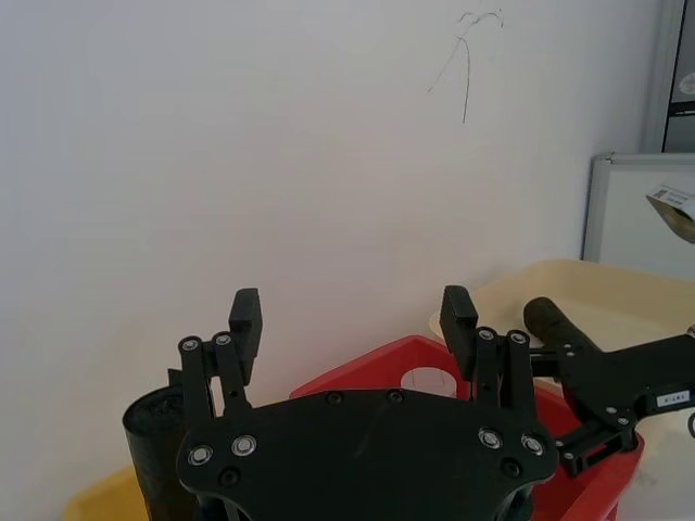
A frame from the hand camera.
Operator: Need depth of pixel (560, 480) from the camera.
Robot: ~36.7 cm
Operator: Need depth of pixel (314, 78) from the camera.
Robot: ~43.6 cm
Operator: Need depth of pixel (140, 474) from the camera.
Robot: ~23.2 cm
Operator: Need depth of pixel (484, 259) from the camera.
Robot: ~69.4 cm
